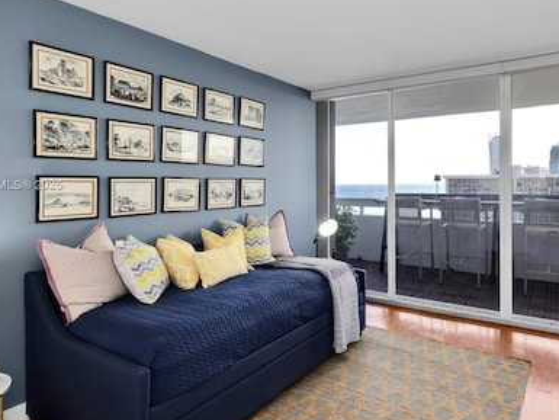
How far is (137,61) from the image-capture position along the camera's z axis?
3015mm

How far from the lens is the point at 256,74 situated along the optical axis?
3975 mm

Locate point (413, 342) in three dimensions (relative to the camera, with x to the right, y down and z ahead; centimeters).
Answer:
(118, 114, 321)

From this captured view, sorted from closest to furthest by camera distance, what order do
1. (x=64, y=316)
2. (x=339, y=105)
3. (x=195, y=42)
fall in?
(x=64, y=316) → (x=195, y=42) → (x=339, y=105)

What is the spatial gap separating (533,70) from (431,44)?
43.5 inches

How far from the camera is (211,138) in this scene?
3.57 m

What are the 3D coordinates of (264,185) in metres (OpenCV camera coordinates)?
(-0.12, -0.28, 4.16)

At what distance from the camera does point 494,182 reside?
11.4 feet

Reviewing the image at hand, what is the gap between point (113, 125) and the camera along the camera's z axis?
114 inches

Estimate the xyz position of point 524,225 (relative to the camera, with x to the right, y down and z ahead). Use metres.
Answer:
(2.39, 0.16, 3.35)

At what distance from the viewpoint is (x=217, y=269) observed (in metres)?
2.88

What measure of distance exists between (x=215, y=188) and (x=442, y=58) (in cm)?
245

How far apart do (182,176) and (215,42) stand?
1.16 m

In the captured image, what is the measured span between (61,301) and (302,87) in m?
3.35

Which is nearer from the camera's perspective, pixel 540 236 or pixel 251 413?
pixel 251 413

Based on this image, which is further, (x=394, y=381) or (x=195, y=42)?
(x=195, y=42)

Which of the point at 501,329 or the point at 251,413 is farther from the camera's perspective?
the point at 501,329

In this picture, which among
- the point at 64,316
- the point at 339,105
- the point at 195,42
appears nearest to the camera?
the point at 64,316

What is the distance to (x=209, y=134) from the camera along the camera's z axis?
3.55 meters

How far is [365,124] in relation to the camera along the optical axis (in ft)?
14.6

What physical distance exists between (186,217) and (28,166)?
1183 mm

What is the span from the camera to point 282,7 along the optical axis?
2.48 meters

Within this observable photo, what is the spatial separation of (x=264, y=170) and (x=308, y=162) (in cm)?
79
